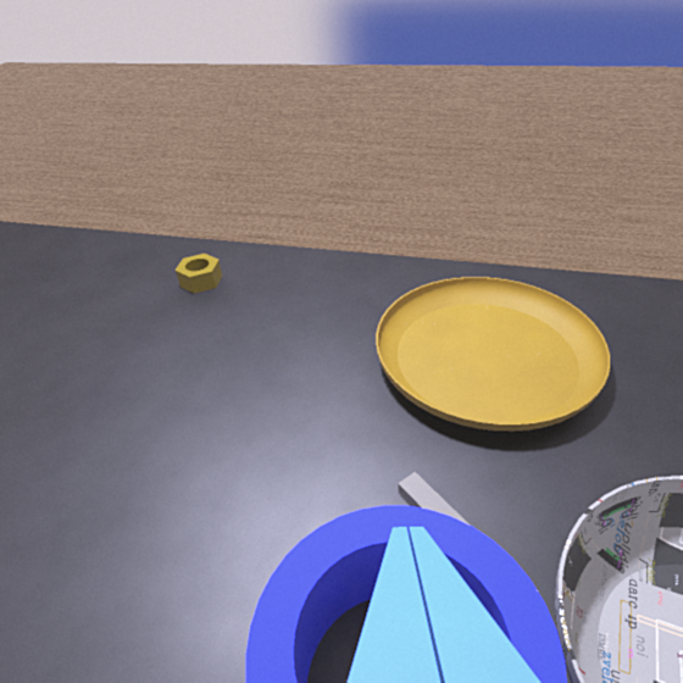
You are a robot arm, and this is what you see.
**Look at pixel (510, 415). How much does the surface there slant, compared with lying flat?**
approximately 1 deg

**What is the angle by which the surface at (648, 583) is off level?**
approximately 0 deg

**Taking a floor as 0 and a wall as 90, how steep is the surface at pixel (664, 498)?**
approximately 74 deg

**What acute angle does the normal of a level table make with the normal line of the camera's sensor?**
approximately 50 deg

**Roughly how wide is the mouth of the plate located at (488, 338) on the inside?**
approximately 5.8 in

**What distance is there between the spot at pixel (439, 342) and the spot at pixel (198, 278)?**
approximately 8.1 in

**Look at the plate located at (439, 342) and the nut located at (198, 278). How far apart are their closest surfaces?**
approximately 6.1 in

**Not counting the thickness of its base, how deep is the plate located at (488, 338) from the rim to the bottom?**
approximately 0.6 in

